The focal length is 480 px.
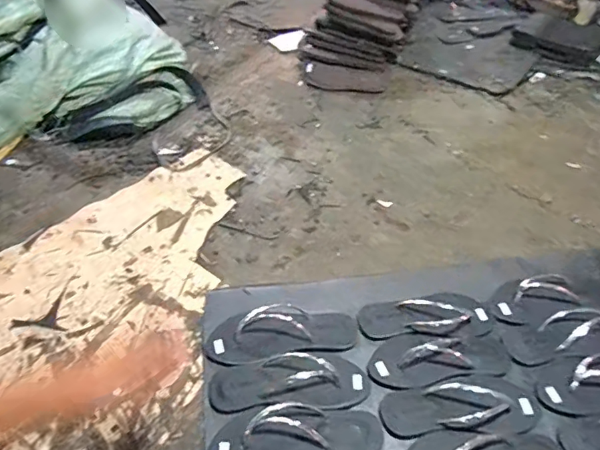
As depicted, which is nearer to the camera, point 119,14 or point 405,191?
point 405,191

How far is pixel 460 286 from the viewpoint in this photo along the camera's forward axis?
91.6 cm

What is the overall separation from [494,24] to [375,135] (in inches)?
31.47

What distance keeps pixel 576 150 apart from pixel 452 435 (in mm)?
913

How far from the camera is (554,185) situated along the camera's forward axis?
115.7 cm

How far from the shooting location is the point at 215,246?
98.0 centimetres

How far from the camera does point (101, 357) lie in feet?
2.584

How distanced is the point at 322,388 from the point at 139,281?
401 mm

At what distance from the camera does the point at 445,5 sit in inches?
71.02

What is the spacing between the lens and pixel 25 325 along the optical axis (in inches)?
32.45

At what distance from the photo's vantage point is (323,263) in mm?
960

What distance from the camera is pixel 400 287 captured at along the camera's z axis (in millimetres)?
911

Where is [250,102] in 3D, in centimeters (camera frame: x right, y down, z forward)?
(-14.4, -35.9, 141.2)

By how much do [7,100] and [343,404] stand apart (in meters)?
1.066

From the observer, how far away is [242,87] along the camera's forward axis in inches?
56.71

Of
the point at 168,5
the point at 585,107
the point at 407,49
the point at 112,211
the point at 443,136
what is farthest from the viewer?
the point at 168,5

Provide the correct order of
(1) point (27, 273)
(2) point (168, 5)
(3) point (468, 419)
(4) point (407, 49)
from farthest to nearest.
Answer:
1. (2) point (168, 5)
2. (4) point (407, 49)
3. (1) point (27, 273)
4. (3) point (468, 419)

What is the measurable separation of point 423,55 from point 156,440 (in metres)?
1.368

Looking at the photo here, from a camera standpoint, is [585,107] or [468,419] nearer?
[468,419]

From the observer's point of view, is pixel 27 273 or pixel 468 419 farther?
pixel 27 273

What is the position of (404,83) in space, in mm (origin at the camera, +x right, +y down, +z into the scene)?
(315, -425, 1452)

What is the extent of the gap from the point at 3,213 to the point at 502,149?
3.900 feet

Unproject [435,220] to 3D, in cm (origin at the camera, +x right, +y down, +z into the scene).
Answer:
(29.7, -1.0, 105.9)
